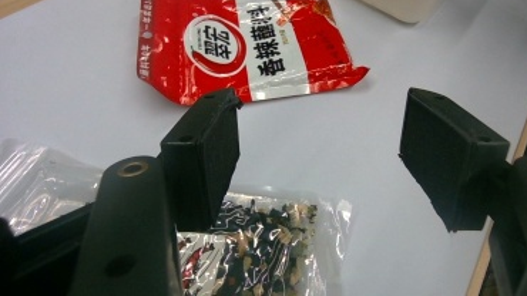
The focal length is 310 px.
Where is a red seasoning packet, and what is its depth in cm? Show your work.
Position in the image: (261, 47)
Edges: (138, 39), (351, 59)
Size in pixels = √((351 − 138)² + (59 − 39)²) = 214 px
True size ≈ 20.6 cm
Depth = focal length × true size / size in pixels = 310 × 20.6 / 214 = 29.8 cm
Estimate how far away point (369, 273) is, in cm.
22.5
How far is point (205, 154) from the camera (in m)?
0.08
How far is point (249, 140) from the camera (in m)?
0.28
